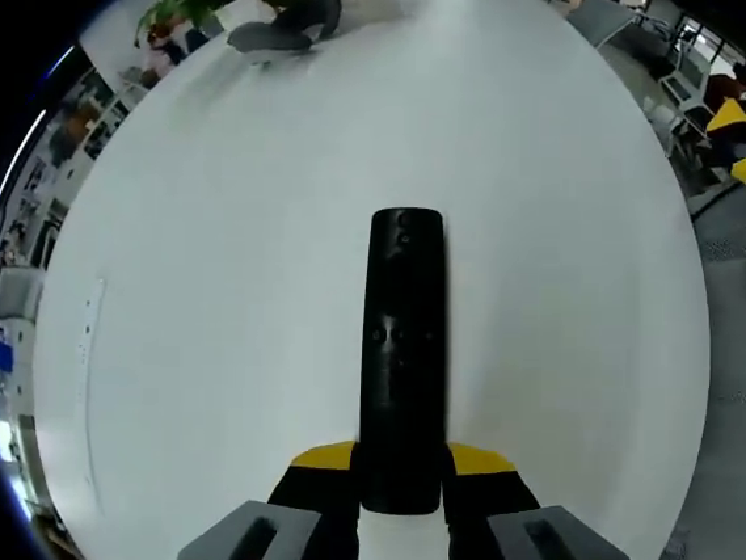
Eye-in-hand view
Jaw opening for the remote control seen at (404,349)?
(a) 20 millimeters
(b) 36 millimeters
(b) 36 millimeters
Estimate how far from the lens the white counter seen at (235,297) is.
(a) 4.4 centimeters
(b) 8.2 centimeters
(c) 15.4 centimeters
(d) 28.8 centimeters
(c) 15.4 centimeters
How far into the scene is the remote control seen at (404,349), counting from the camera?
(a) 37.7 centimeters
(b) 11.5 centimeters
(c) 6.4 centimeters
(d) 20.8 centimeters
(b) 11.5 centimeters
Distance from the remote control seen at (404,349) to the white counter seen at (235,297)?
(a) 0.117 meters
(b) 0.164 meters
(a) 0.117 meters
